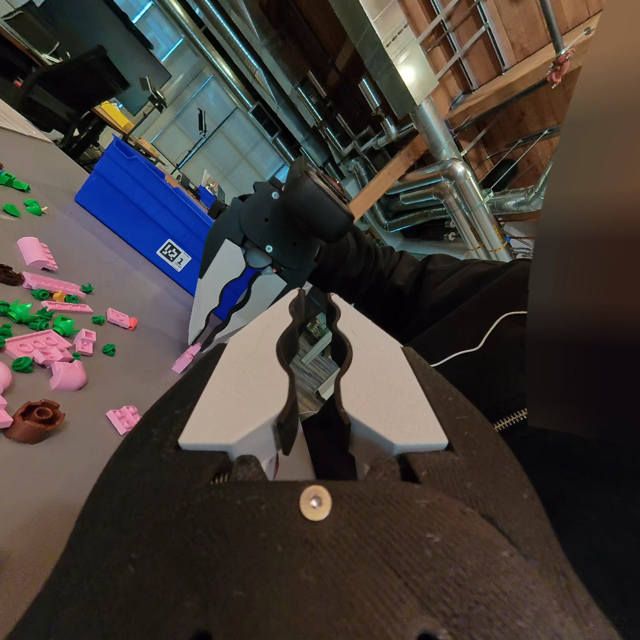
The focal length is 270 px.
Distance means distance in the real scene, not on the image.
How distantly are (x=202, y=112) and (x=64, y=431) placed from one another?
526.2 centimetres

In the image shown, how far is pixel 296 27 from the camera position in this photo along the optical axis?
351.8 centimetres

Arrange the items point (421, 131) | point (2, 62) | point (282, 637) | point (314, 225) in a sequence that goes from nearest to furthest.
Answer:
point (282, 637), point (314, 225), point (2, 62), point (421, 131)

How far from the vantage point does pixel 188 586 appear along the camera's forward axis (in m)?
0.04

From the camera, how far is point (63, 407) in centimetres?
14.0

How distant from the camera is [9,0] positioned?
3.68 metres

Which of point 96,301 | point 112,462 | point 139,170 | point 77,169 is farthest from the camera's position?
point 77,169

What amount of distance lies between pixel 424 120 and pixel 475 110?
493mm

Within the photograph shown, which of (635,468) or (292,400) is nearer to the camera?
(292,400)

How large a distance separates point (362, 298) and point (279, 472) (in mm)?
283

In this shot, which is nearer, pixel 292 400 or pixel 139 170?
pixel 292 400

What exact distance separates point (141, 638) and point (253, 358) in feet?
0.20

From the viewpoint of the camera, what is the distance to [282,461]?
0.26 metres

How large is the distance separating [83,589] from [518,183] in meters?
3.89

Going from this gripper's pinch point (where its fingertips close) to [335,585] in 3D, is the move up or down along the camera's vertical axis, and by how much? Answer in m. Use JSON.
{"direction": "down", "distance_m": 0.055}

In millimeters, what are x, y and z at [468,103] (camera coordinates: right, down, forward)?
(1371, -2002, 2479)

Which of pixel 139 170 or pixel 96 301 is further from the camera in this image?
pixel 139 170

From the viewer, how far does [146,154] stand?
370.7cm

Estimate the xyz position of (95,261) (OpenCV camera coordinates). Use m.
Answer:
(-0.236, -0.061, 0.281)

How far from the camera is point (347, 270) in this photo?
0.39 m

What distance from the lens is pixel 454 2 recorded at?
2076mm

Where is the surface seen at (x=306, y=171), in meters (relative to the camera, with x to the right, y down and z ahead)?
(-0.007, -0.081, 0.147)

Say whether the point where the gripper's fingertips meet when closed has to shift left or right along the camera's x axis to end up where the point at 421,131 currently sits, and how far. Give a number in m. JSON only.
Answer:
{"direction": "right", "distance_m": 0.931}

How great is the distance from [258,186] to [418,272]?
30.9 centimetres

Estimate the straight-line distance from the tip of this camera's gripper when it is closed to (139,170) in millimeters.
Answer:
368

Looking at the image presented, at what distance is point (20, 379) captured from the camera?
0.14 metres

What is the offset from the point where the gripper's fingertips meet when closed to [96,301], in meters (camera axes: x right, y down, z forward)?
(-0.192, -0.002, 0.078)
